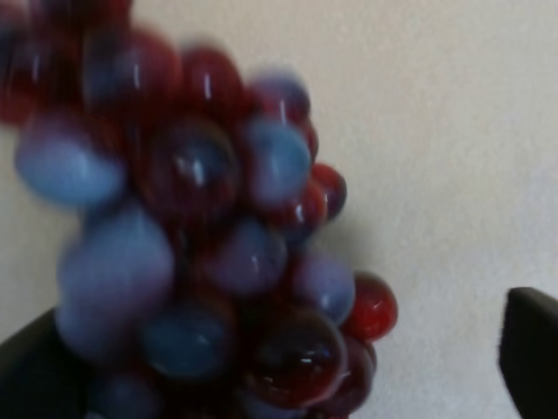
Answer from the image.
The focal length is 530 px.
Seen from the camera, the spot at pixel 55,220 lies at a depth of 16.6 cm.
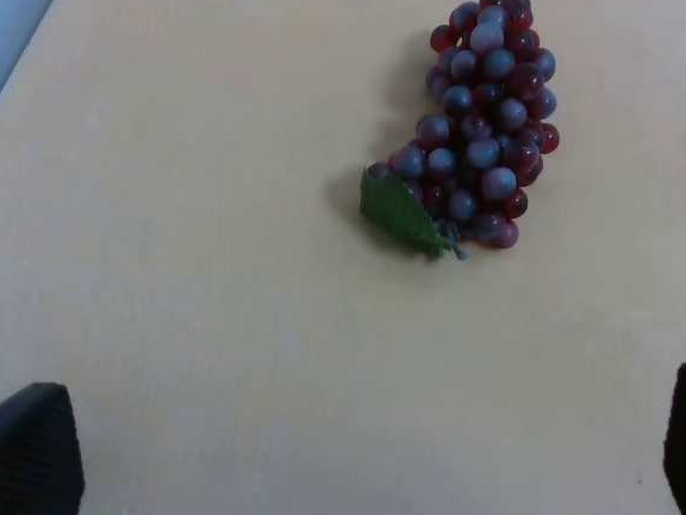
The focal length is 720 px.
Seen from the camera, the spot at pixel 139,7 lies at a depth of 52.8 cm.
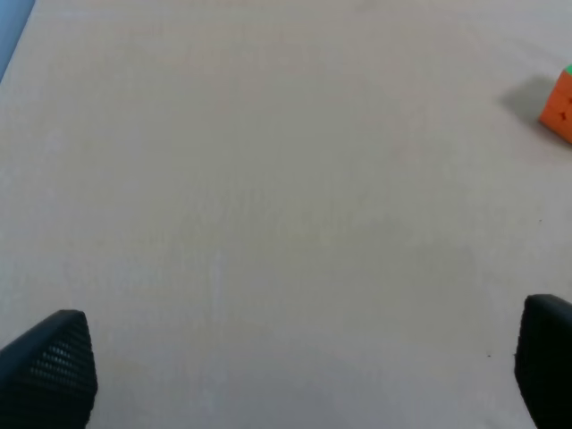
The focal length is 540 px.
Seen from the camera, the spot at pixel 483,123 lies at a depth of 48.1 cm.
